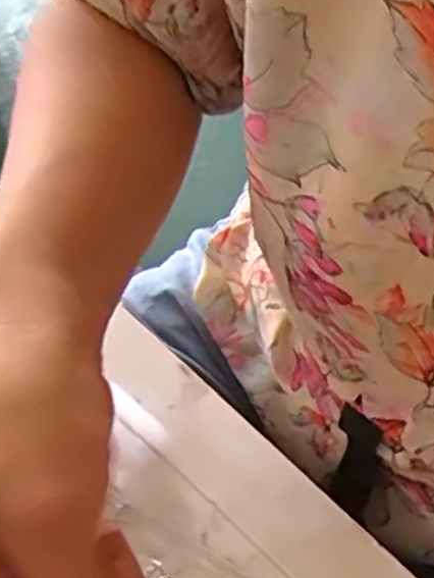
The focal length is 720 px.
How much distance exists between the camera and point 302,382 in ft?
1.175

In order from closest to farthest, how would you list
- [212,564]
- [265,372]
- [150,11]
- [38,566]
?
[38,566] < [150,11] < [212,564] < [265,372]

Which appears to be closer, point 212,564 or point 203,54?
point 203,54

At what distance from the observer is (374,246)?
9.44 inches

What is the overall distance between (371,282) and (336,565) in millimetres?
166

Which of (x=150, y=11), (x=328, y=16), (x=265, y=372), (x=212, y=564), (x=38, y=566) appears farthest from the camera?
(x=265, y=372)

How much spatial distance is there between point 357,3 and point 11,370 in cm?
14.1

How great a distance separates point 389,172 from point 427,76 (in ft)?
0.108

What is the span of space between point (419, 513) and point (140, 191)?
222 millimetres

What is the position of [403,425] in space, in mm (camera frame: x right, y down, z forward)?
(78, 57, 292)

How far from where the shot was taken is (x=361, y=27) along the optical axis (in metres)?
0.211

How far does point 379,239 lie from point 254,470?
17.9 cm

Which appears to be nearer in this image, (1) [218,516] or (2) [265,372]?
(1) [218,516]

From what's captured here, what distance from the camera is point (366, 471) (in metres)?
0.373

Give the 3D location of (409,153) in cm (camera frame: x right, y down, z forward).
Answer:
(5.9, -4.1, 21.7)

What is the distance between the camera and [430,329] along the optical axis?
24.4cm

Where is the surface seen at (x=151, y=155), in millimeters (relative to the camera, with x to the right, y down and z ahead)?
(-27, -55, 307)

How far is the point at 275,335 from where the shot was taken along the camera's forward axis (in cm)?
36.0

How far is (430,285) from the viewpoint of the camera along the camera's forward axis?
0.236 m

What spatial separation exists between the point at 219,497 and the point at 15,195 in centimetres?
19.5

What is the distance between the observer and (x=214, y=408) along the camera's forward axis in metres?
0.390

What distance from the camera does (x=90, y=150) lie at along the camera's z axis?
0.275 meters

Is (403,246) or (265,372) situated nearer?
(403,246)
